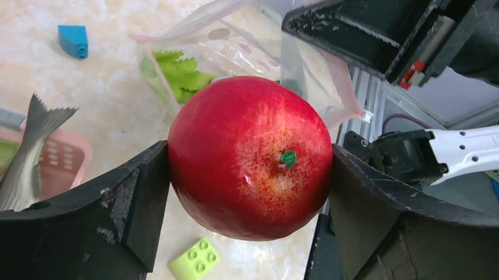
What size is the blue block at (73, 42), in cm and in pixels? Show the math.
Actual size: about 3.9 cm
Opposite edges: (73, 25), (73, 56)
Apparent size = 56 - 25 = 31 px
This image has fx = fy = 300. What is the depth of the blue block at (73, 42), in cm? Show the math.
Distance = focal length * actual size / apparent size = 300 * 3.9 / 31 = 37.7 cm
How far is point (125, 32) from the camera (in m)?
0.455
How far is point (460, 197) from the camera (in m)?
0.628
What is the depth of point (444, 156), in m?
0.385
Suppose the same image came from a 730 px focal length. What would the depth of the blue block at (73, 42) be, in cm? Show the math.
Distance = focal length * actual size / apparent size = 730 * 3.9 / 31 = 91.8 cm
